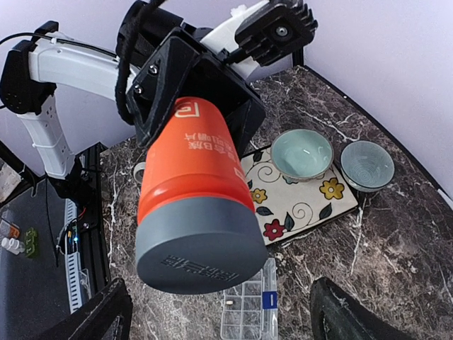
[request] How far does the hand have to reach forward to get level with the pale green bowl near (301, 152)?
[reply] I'd say 0.372 m.
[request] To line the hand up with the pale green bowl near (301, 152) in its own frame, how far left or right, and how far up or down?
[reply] It's 0.160 m right and 0.081 m down in the gripper's frame.
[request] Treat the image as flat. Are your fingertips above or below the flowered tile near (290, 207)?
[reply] The fingertips appear below the flowered tile near (290, 207) in the image.
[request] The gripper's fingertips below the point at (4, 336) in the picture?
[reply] No.
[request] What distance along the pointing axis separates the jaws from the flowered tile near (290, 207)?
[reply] Roughly 0.305 m ahead of the tips.
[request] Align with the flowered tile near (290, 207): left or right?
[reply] Right, judging by the image.
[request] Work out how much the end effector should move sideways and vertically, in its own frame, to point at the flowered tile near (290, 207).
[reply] The sideways and vertical offset from the gripper's axis to the flowered tile near (290, 207) is 0.131 m right and 0.164 m down.
